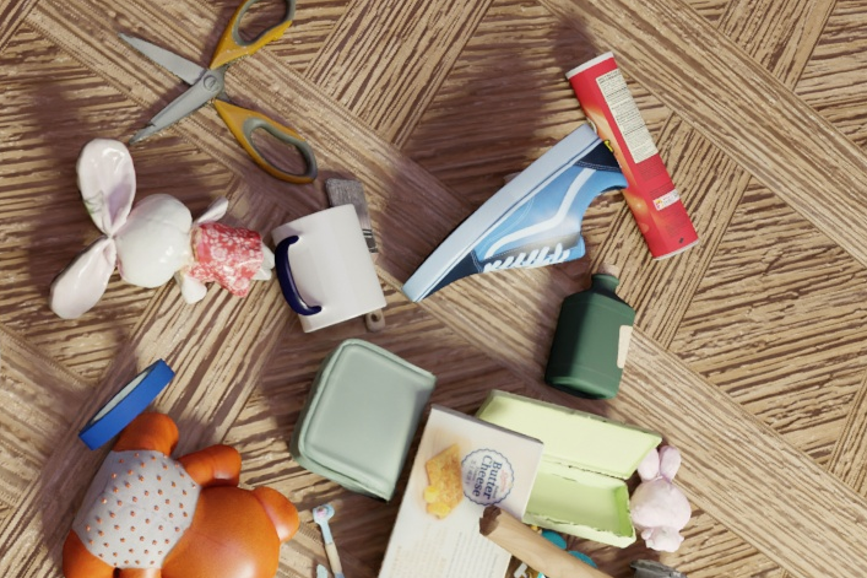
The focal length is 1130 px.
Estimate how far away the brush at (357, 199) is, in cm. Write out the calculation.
Edge pixels: (338, 176), (382, 330)
True size parallel to the image plane ≈ 15.1 cm
Apparent size = √((382 - 338)² + (330 - 176)²) = 160 px
Depth = focal length × true size / apparent size = 1130 × 15.1 / 160 = 106.6 cm
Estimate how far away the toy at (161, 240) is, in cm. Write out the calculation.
Edge pixels: (57, 277), (271, 277)
True size parallel to the image plane ≈ 18.5 cm
Apparent size = 271 - 57 = 214 px
Depth = focal length × true size / apparent size = 1130 × 18.5 / 214 = 97.7 cm
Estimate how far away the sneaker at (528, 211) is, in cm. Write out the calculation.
Edge pixels: (412, 301), (608, 148)
True size parallel to the image plane ≈ 23.5 cm
Apparent size = √((608 - 412)² + (301 - 148)²) = 249 px
Depth = focal length × true size / apparent size = 1130 × 23.5 / 249 = 106.6 cm
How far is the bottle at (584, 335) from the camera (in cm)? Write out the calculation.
Edge pixels: (607, 272), (578, 396)
True size parallel to the image plane ≈ 12.6 cm
Apparent size = √((607 - 578)² + (396 - 272)²) = 127 px
Depth = focal length × true size / apparent size = 1130 × 12.6 / 127 = 112.1 cm
